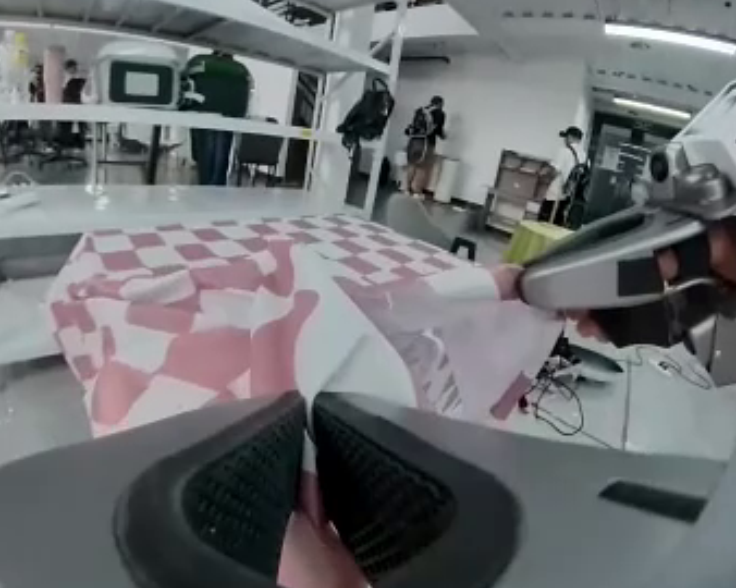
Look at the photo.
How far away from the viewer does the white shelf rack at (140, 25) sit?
3.0 feet
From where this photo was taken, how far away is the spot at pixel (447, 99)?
15.3 feet
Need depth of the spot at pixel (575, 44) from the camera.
10.5 feet
